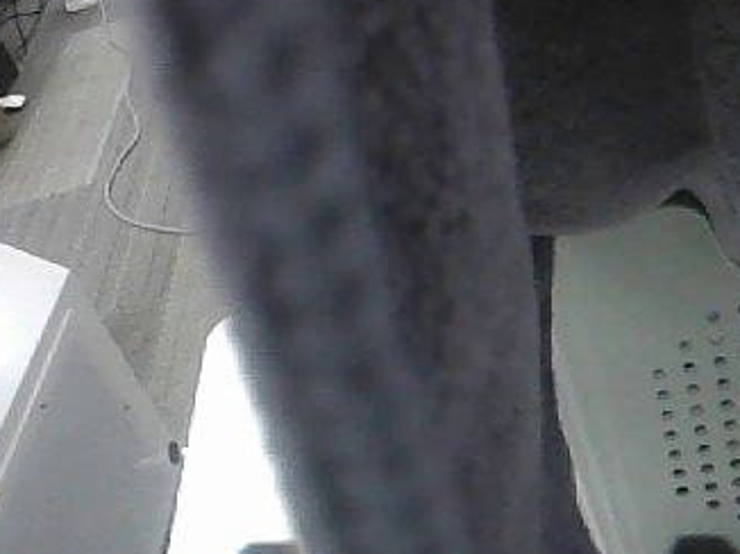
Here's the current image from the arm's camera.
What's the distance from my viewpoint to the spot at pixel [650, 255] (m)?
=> 0.355 meters
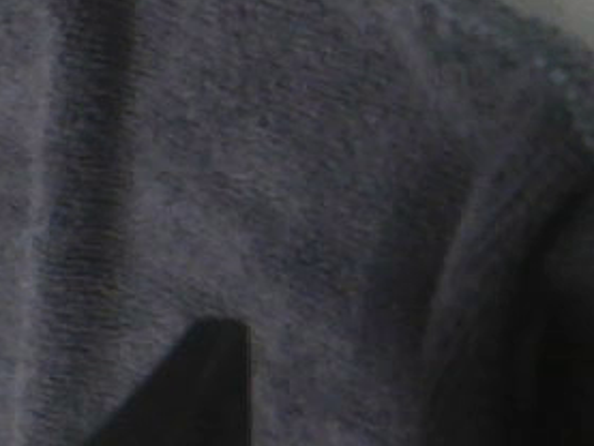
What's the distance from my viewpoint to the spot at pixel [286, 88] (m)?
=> 0.128 meters
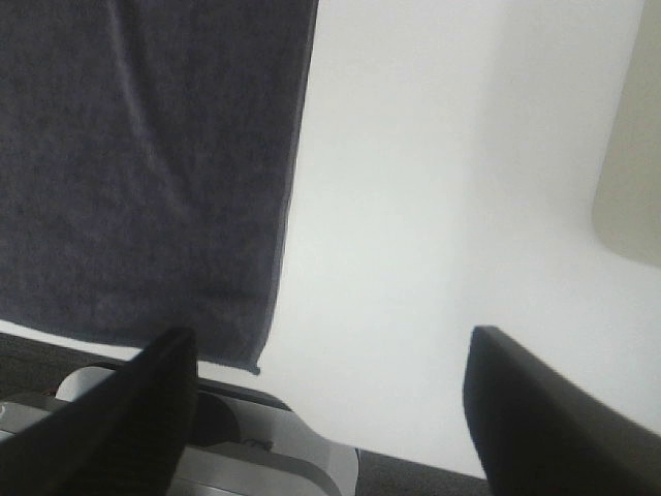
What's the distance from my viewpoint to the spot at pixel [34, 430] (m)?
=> 0.075 meters
